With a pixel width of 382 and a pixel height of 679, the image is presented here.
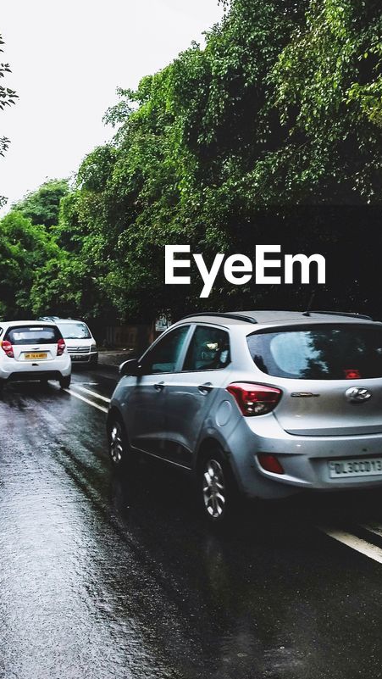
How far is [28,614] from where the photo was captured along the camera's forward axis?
5.05 m

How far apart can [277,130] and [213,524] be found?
13054 mm

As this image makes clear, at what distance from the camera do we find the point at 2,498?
815 centimetres

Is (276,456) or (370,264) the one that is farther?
(370,264)

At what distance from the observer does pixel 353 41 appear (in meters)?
12.4

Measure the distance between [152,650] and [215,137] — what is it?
626 inches

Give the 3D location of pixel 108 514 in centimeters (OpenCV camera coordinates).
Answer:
(-67, 144, 736)

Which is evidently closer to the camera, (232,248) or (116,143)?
(232,248)

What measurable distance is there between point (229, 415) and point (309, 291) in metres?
13.4

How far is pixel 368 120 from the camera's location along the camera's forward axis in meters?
12.1

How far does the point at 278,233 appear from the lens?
19.7 meters

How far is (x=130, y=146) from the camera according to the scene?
33.1 meters

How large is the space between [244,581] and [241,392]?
140cm

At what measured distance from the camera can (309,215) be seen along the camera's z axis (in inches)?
675

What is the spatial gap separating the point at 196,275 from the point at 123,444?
16.1 m

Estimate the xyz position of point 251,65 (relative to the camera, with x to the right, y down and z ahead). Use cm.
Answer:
(127, -572, 1782)

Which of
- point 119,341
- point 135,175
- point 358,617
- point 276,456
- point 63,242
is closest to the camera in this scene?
point 358,617

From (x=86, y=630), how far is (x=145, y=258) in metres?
23.8

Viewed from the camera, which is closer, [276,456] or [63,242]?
[276,456]

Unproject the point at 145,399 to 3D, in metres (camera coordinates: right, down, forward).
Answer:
(-0.42, 0.55, 8.23)

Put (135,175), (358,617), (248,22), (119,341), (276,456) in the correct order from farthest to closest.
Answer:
(119,341) > (135,175) > (248,22) > (276,456) > (358,617)

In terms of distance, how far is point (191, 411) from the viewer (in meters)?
7.12

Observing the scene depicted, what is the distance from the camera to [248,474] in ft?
20.3
